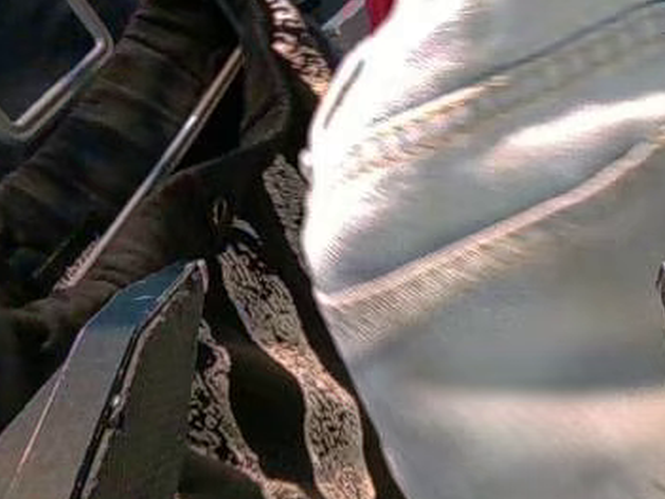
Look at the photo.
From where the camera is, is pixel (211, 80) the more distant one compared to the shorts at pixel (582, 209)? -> Yes.
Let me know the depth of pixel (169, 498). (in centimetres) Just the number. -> 9.3
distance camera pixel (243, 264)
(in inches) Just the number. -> 12.5
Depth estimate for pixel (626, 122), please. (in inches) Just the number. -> 5.7
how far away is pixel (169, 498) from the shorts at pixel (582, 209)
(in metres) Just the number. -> 0.095
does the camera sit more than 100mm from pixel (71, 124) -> Yes.
